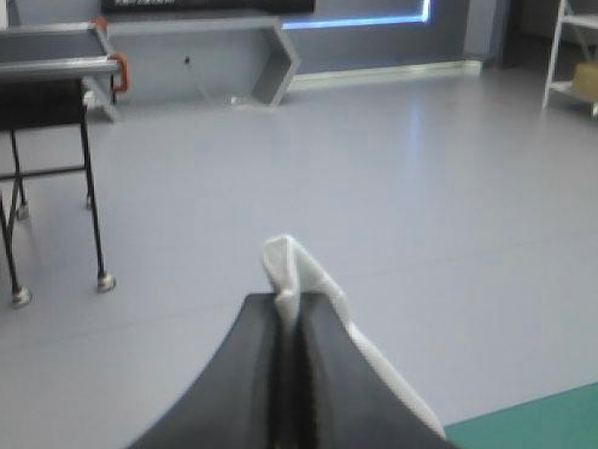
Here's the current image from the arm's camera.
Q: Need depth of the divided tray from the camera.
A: divided tray not found
Q: What distance separates the surface at <405, 0> from the teal-green tabletop at pixel <586, 438>?
A: 13.4 ft
Q: How far does the surface at <138, 348> lie from the point of view of this shot?
A: 6.2 ft
